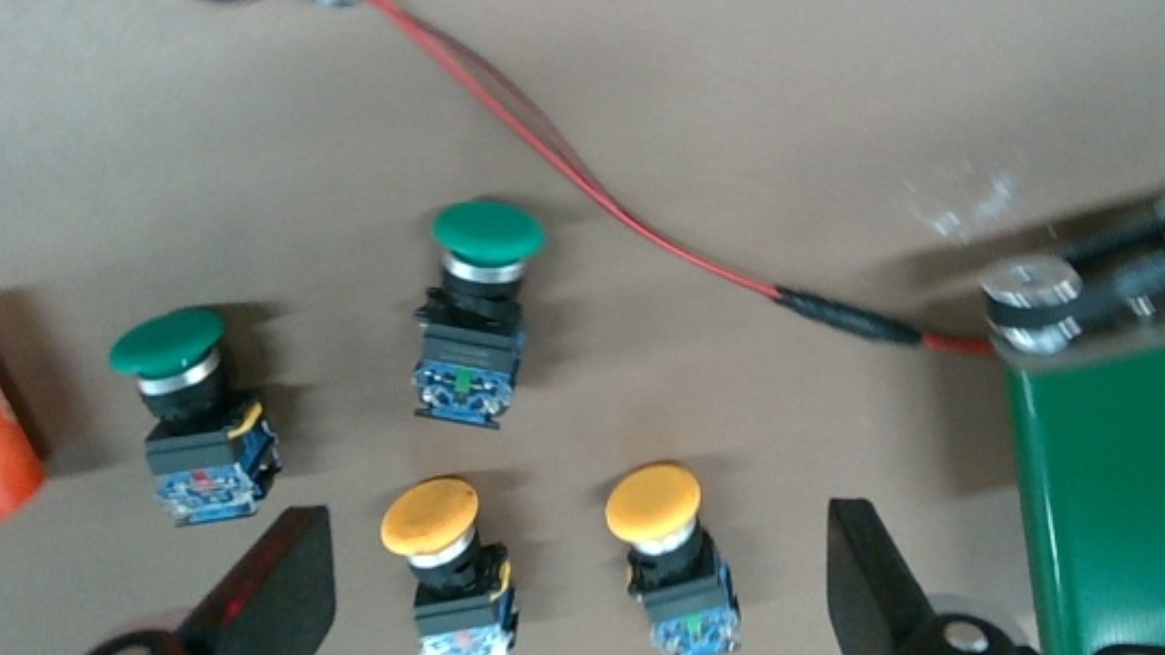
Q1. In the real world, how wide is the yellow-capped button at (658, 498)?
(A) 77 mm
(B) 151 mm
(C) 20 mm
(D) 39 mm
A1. (D) 39 mm

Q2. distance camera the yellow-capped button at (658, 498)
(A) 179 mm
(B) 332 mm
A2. (B) 332 mm

